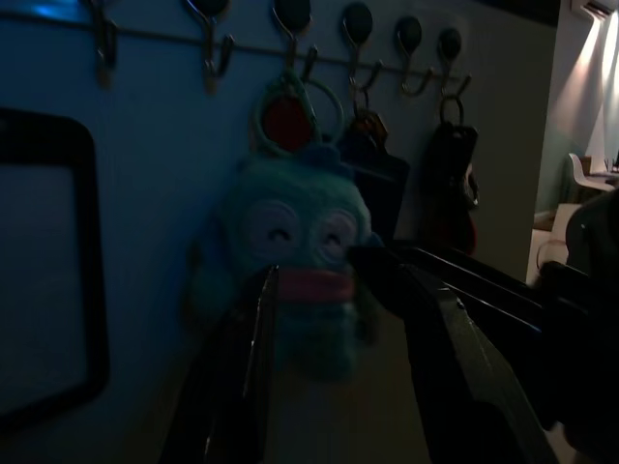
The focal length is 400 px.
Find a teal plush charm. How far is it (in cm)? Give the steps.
Position in the image: (293, 213)
Opposite edges: (200, 238), (349, 267)
Size in the image = sqrt((349 - 200)^2 + (267 - 238)^2) = 152 px
Real size: about 6.7 cm
Depth = focal length * real size / size in the image = 400 * 6.7 / 152 = 17.6 cm
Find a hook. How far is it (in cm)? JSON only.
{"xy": [106, 31], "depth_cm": 14.0}
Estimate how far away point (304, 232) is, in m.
0.166
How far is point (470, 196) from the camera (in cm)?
26.6
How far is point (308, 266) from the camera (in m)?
0.168
